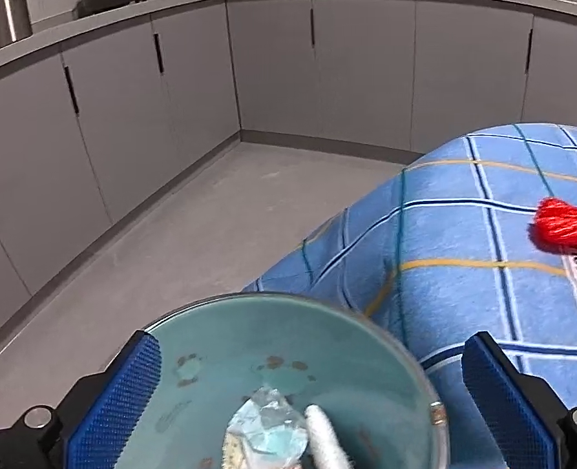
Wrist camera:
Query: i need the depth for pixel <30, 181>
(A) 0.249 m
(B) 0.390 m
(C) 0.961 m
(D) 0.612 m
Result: C
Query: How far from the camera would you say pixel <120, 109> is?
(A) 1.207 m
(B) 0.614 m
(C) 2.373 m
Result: A
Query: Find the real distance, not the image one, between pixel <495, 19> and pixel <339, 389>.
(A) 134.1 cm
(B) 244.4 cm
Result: A
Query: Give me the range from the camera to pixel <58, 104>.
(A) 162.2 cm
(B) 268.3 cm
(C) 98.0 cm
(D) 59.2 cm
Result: C
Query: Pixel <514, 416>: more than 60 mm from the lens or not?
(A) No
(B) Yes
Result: B
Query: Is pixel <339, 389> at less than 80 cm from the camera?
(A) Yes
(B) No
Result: A
